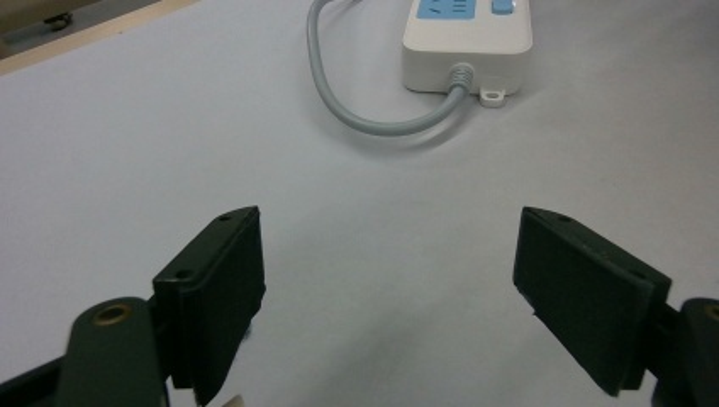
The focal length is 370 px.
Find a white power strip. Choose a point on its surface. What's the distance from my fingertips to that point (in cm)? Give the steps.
Where the fingertips would meet: pixel (391, 228), depth ≈ 11.4 cm
White power strip: pixel (472, 33), depth ≈ 20.7 cm
Ahead = object depth - fingertip depth = 20.7 - 11.4 = 9.3 cm
Right of the fingertips ≈ 5.4 cm
Down from the fingertips ≈ -10.4 cm
Straight-line distance = √(ahead² + right² + down²) = √(9.3² + 5.4² + (-10.4)²) = 15.0 cm
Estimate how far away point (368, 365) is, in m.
0.13
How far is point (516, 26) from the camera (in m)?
0.21
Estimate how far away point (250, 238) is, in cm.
8.9
